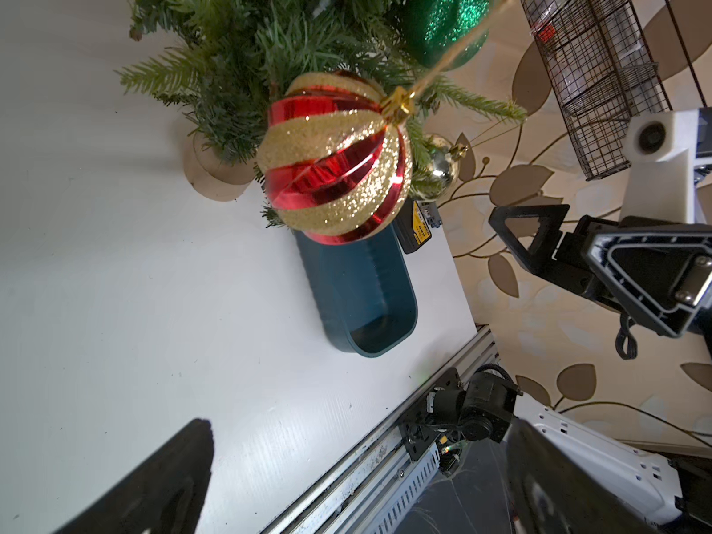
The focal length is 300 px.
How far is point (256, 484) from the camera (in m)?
0.336
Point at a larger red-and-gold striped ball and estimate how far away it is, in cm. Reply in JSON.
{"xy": [333, 154], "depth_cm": 11.7}
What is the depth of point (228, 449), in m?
0.326
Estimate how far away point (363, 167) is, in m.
0.120
